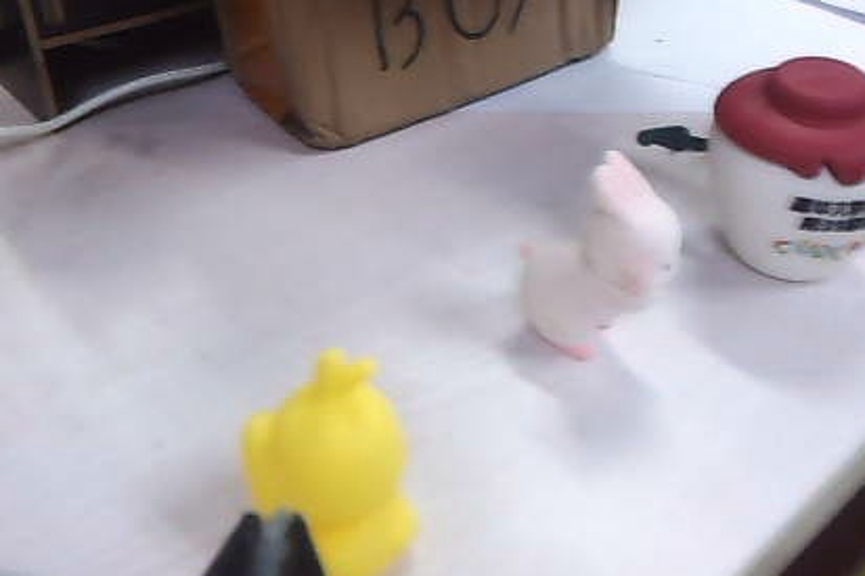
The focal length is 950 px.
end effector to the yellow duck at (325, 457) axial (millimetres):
103
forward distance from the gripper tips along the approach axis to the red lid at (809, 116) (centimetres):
21
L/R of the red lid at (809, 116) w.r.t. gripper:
right
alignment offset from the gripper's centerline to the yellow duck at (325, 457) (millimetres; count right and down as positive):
(-2, 95)
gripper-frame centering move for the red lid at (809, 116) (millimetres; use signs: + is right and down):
(149, 56)
